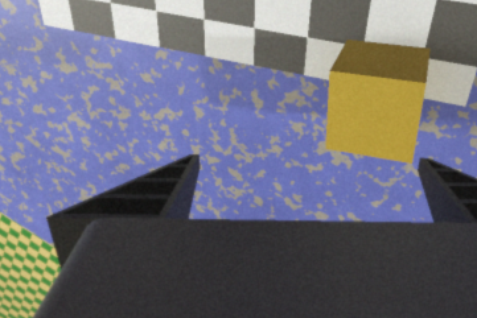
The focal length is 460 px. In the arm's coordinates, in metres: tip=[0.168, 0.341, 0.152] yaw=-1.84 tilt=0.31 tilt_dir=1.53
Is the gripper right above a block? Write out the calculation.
Block: at (377, 99)
Going straight down, the gripper lands at: (345, 84)
Gap right in the image: about 0.018 m
Gap up in the image: about -0.006 m
Image right, in the arm's axes = (cos(yaw), sin(yaw)) = (cos(-1.84), sin(-1.84)) = (-0.266, -0.964)
Image up, in the arm's axes = (-sin(yaw), cos(yaw)) = (0.964, -0.266)
Move = gap right * image right + gap up * image up = 0.018 * (-0.266, -0.964) + (-0.006) * (0.964, -0.266) = (-0.011, -0.016) m
New position = tip + move = (0.168, 0.341) + (-0.011, -0.016) = (0.157, 0.325) m
Distance to move = sqrt((-0.011)^2 + (-0.016)^2) = 0.019 m
Lined up (within 0.02 m)? 0.019 < 0.02, so yes
